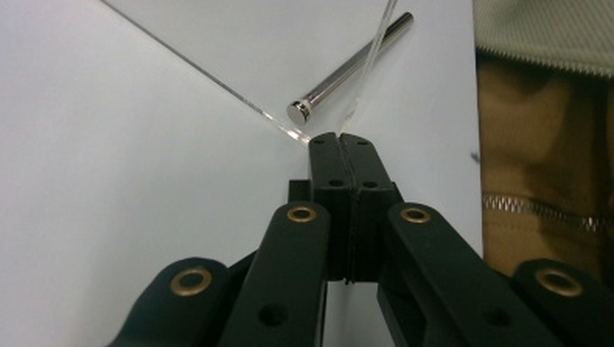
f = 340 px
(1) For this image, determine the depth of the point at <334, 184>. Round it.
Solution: 0.08 m
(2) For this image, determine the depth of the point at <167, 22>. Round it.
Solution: 0.14 m
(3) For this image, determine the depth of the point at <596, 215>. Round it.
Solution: 0.14 m
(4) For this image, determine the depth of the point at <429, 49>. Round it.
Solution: 0.13 m
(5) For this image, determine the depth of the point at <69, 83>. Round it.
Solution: 0.13 m
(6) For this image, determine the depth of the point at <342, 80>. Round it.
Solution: 0.13 m
